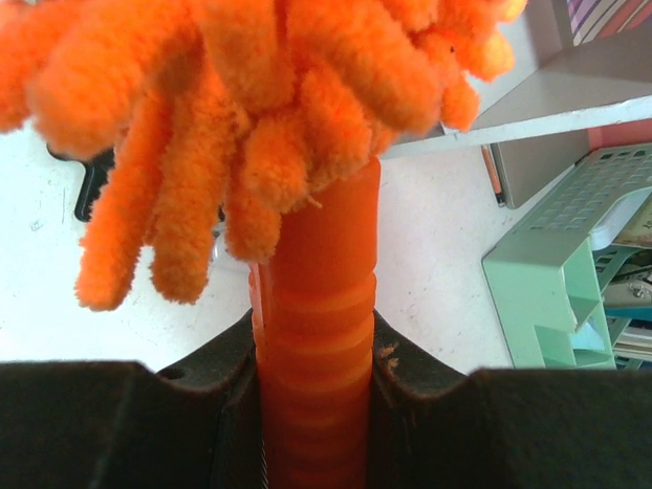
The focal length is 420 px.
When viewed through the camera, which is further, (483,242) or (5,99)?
(483,242)

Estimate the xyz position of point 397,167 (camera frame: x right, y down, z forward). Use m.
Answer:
(0.069, -0.075, 0.402)

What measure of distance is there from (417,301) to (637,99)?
0.903 feet

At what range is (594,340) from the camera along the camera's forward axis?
48.4 cm

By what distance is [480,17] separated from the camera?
64mm

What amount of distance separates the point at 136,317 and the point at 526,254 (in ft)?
1.282

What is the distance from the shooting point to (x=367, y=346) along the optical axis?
8.2 cm

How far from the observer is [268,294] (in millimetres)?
77

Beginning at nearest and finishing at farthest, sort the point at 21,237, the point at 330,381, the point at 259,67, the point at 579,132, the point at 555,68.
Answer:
the point at 259,67 → the point at 330,381 → the point at 21,237 → the point at 555,68 → the point at 579,132

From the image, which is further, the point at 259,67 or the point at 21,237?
the point at 21,237

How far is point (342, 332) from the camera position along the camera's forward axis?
0.077 m

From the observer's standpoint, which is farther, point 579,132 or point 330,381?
point 579,132

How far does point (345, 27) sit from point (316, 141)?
14 mm

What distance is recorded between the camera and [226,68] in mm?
53

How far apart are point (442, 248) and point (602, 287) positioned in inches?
7.60

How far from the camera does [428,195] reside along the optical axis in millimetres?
428

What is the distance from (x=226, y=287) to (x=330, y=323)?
0.814 feet

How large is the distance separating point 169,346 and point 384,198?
0.747 ft

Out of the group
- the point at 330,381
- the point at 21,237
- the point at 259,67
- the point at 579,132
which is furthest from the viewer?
the point at 579,132

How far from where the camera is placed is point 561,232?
46.3cm

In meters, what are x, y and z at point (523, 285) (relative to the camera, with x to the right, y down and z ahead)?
(0.215, 0.045, 0.451)

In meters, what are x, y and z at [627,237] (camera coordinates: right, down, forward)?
(0.349, -0.008, 0.480)

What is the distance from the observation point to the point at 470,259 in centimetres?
47.2
